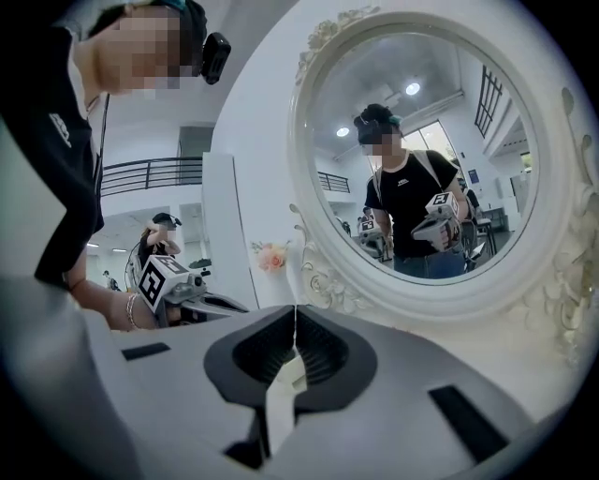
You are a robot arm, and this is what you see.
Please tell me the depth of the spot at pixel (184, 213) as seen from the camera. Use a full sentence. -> From the lens, the spot at pixel (184, 213) is about 270.4cm away.
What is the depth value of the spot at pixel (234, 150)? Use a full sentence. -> The depth of the spot at pixel (234, 150) is 99.3cm.
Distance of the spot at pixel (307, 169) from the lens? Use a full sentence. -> By my estimate, the spot at pixel (307, 169) is 35.7cm from the camera.
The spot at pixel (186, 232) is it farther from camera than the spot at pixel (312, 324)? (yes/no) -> yes
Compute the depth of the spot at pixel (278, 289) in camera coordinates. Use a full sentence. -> The spot at pixel (278, 289) lies at roughly 43.9cm from the camera.
